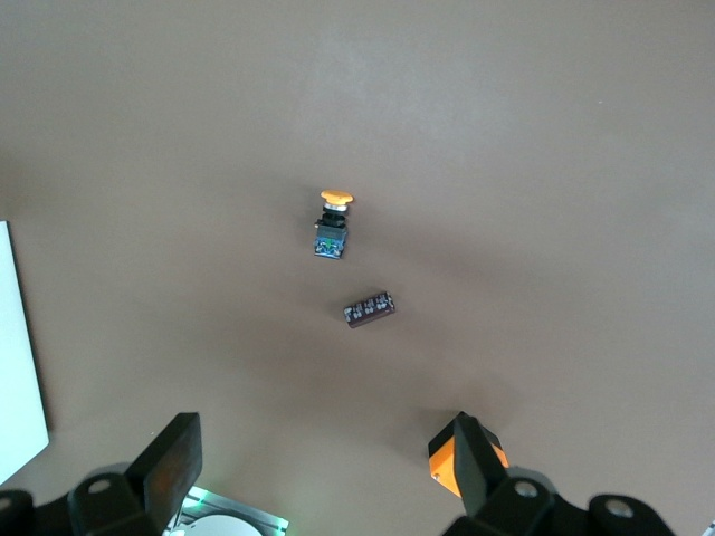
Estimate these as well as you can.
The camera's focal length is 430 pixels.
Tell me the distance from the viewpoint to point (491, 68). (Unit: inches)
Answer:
19.3
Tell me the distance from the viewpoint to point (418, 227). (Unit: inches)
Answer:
21.5
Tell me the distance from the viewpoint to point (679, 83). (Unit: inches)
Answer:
18.9
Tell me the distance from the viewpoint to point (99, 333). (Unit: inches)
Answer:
24.6
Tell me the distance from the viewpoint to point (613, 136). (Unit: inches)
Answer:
19.7
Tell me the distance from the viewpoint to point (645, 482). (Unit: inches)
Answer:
24.5
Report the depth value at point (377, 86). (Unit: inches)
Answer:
19.9
